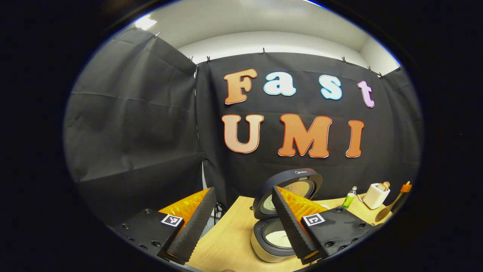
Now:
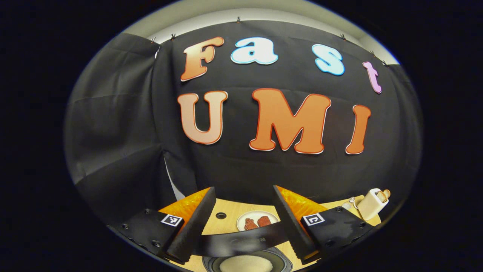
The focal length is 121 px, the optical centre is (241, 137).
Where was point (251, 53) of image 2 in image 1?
[278, 86]
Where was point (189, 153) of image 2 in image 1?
[224, 162]
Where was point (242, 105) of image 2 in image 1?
[273, 125]
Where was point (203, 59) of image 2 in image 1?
[242, 88]
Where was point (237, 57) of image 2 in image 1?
[268, 89]
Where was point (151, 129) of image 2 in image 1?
[195, 139]
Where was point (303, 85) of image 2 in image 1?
[313, 110]
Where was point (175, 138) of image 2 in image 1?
[213, 149]
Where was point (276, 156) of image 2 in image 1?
[296, 160]
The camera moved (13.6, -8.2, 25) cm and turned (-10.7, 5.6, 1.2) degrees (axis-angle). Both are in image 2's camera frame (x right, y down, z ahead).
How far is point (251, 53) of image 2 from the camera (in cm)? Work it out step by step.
Same point in image 1: (278, 86)
Lens distortion: too large to triangulate
Estimated depth ≈ 48.2 cm
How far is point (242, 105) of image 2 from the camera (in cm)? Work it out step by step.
Same point in image 1: (273, 125)
Lens distortion: too large to triangulate
Estimated depth ≈ 56.0 cm
